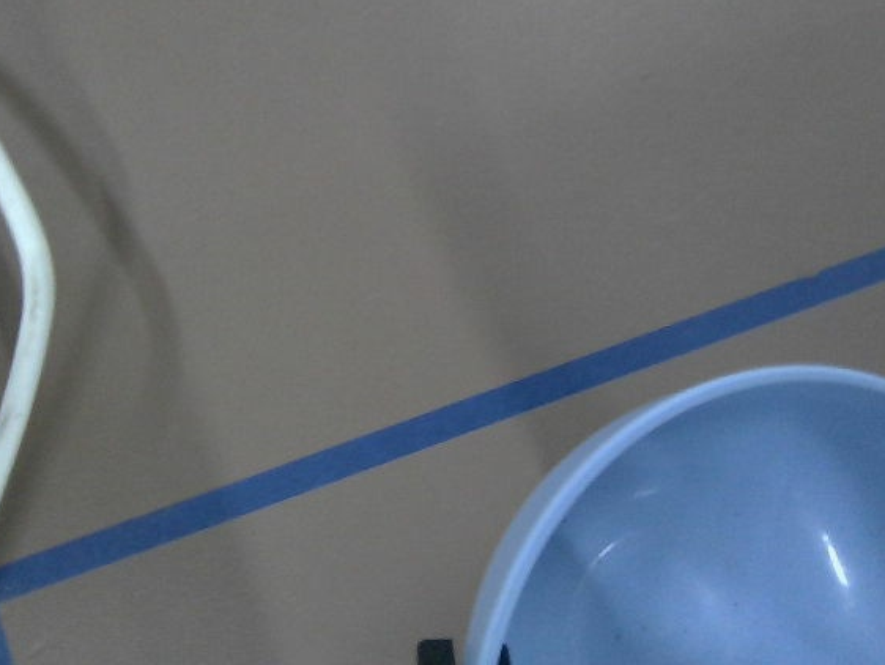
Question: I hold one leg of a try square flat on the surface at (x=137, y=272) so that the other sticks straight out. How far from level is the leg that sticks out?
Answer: 90°

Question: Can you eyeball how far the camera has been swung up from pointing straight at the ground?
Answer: 6°

